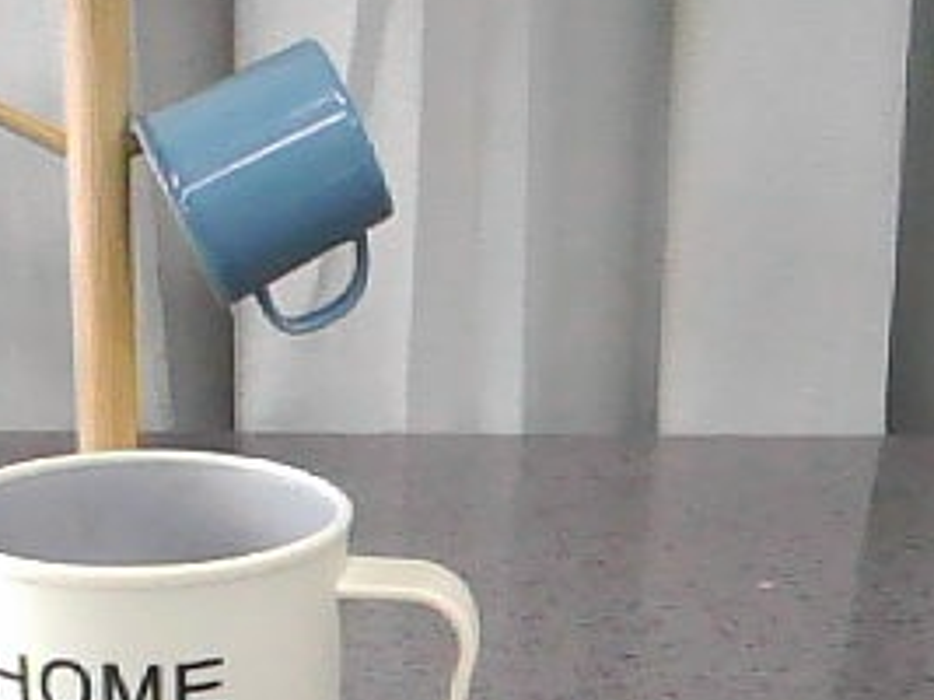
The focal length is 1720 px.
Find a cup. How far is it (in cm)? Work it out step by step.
Pixel: (271, 173)
Edge pixels: (189, 243), (373, 151)
Span in the image = √((373 − 189)² + (243 − 151)²) = 206 px
Physical span ≈ 6.8 cm
Depth = focal length × physical span / span in the image = 1720 × 6.8 / 206 = 56.8 cm
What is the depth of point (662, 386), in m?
0.757
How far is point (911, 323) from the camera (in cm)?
75.0
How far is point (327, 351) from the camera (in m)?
0.756
